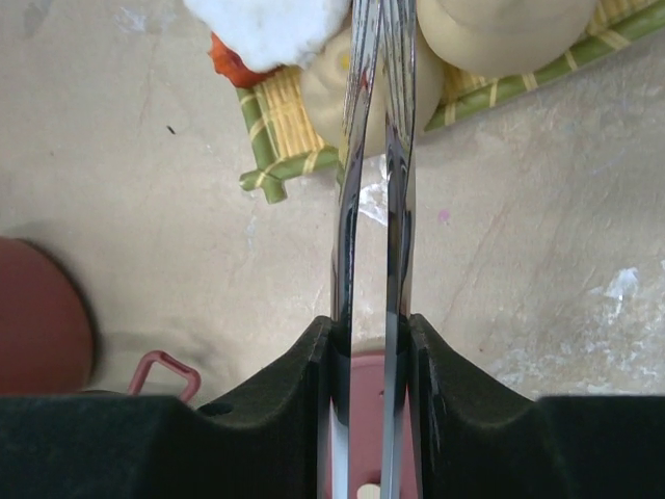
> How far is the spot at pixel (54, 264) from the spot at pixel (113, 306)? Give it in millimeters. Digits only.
51
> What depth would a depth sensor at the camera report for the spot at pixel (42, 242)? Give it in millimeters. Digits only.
343
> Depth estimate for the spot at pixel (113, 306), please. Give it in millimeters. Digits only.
327
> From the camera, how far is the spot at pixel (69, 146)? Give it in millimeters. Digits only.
305
